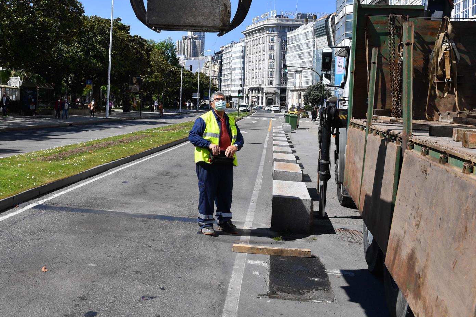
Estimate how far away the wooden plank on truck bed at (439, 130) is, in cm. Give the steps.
Edge pixels: (428, 130), (452, 131)
Physical span ≈ 18.6 cm
Span in pixels = √((452 − 428)² + (131 − 130)²) = 24 px
Focal length ≈ 560 px
Distance = focal length × physical span / span in pixels = 560 × 18.6 / 24 = 434.0 cm
